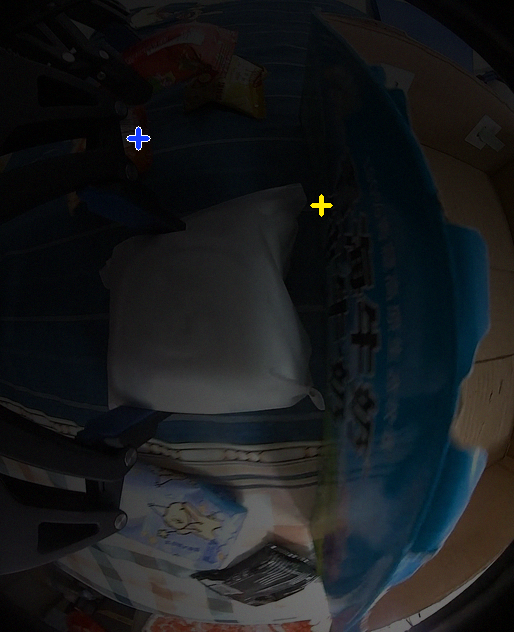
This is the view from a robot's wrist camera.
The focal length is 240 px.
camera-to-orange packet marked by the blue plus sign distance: 12.6 cm
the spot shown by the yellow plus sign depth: 12.6 cm
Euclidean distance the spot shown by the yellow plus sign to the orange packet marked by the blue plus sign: 13.6 cm
